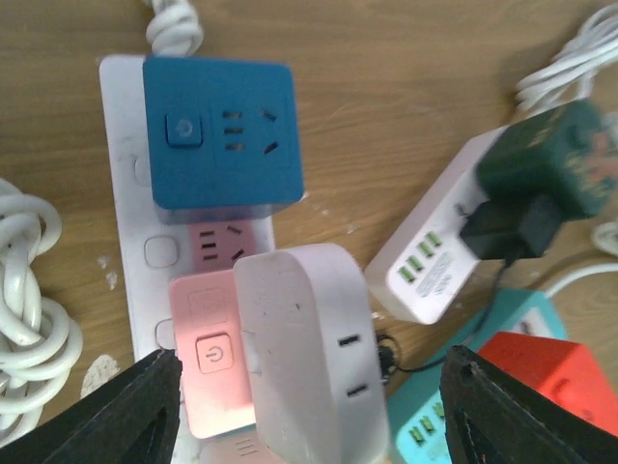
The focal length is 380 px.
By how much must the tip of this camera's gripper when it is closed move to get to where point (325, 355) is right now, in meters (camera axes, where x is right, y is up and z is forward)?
(0.004, 0.005, -0.003)

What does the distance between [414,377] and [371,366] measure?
0.625ft

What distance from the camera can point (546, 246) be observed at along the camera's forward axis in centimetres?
21.6

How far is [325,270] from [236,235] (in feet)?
0.377

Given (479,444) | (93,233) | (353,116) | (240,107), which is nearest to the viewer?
(479,444)

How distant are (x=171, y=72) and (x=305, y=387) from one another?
0.120 meters

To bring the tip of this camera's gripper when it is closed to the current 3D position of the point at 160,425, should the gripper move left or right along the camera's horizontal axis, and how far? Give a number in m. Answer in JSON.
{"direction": "left", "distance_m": 0.033}

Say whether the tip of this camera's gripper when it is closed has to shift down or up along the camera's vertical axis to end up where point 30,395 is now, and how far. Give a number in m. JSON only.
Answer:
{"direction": "down", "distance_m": 0.038}

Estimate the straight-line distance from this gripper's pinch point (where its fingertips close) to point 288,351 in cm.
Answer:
1.4

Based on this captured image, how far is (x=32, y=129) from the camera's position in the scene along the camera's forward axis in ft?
0.660

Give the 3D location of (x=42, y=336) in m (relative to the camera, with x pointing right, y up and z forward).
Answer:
(-0.123, -0.047, 0.174)

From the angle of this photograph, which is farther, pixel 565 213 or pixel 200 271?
pixel 565 213

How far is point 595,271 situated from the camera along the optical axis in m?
0.317

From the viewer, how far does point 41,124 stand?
0.665ft

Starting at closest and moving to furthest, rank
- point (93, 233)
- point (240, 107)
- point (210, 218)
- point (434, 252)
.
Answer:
point (240, 107)
point (210, 218)
point (93, 233)
point (434, 252)

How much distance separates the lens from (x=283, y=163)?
154 millimetres

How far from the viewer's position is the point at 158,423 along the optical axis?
83 mm

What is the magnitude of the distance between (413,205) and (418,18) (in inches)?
5.92

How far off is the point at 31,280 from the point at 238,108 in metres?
0.123

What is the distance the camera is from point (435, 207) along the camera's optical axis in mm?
253

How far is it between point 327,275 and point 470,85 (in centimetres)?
28.3

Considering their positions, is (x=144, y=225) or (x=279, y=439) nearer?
(x=279, y=439)

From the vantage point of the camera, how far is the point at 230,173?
0.146m

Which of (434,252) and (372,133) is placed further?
(372,133)

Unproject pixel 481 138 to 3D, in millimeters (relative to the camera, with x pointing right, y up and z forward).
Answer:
(133, 75, 289)

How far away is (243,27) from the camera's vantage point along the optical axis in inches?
9.71

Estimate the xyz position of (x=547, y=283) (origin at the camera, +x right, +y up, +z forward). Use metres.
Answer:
(0.207, -0.041, 0.323)
